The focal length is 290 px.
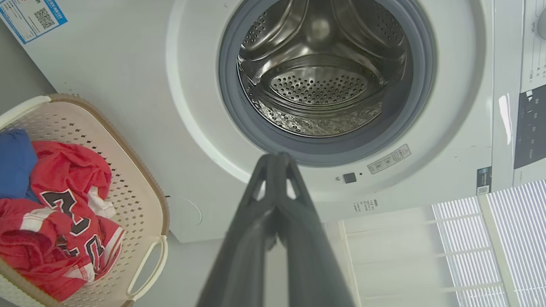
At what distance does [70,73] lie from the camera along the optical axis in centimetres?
50.0

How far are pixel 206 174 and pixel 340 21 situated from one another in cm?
37.2

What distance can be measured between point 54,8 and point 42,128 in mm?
189

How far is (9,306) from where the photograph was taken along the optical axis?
0.42 metres

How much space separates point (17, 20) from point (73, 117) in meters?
0.20

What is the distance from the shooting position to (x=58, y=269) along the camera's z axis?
1.301ft

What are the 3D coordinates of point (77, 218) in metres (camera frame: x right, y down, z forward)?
(-0.296, 0.098, 0.442)

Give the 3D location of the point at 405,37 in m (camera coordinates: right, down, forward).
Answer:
(0.190, -0.167, 0.394)

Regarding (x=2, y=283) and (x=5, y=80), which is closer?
(x=2, y=283)

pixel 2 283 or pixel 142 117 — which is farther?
pixel 142 117

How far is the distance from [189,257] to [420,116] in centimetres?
67.4

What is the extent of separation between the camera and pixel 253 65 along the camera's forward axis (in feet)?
1.59

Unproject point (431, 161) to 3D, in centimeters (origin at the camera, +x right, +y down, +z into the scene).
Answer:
(27.7, 1.4, 48.3)

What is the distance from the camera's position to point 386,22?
39.3 centimetres

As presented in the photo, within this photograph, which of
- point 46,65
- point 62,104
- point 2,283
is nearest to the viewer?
point 2,283

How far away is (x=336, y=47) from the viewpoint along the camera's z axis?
0.44 m

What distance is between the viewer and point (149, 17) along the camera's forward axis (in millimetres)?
419

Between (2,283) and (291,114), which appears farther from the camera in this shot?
(291,114)

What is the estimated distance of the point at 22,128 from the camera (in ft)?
1.43

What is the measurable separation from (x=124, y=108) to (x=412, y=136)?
1.676 ft

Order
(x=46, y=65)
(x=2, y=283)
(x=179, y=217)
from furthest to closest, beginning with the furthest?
(x=179, y=217) > (x=46, y=65) > (x=2, y=283)

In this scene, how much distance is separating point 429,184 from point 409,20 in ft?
0.95

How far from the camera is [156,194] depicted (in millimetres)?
538
